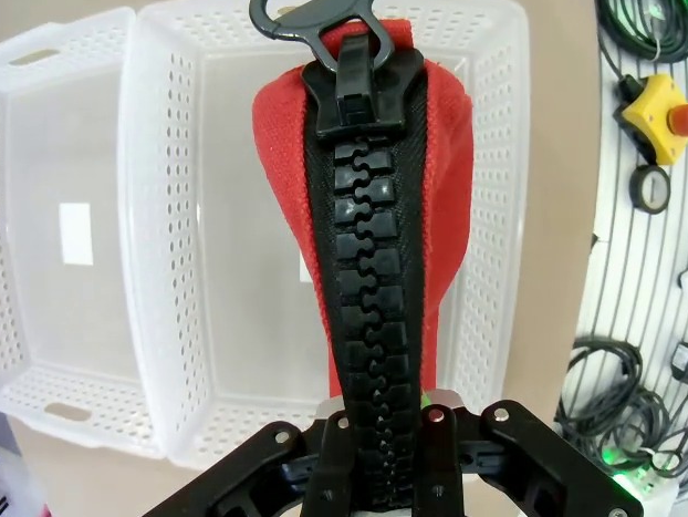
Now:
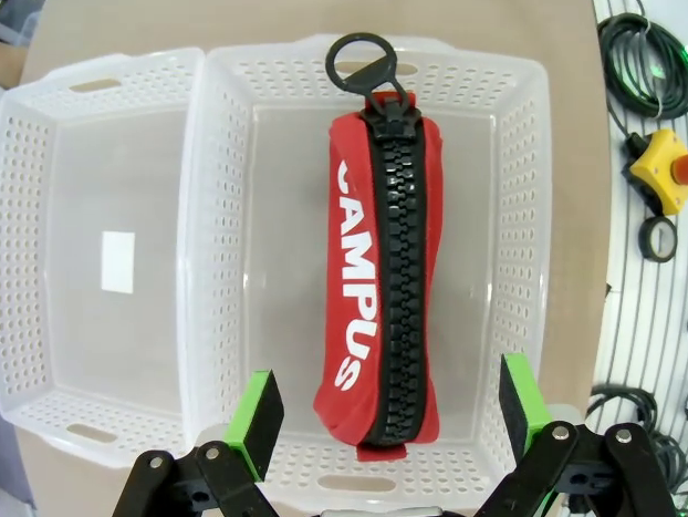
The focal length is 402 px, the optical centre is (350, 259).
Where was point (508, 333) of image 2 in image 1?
[479, 300]
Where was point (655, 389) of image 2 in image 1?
[641, 343]
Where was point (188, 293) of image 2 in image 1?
[136, 273]
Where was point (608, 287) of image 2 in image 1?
[595, 237]
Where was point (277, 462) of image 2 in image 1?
[244, 431]
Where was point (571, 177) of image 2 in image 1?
[555, 126]
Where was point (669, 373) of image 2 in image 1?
[657, 327]
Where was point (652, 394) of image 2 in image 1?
[637, 348]
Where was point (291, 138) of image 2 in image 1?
[241, 90]
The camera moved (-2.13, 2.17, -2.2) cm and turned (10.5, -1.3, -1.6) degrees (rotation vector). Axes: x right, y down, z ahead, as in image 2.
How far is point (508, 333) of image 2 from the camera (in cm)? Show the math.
In image 1: (479, 300)
Lens distortion: too large to triangulate
Depth by eye ~ 25.3 cm
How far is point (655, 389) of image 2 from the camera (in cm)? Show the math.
In image 1: (641, 343)
Lens distortion: too large to triangulate
Depth by eye ~ 41.7 cm
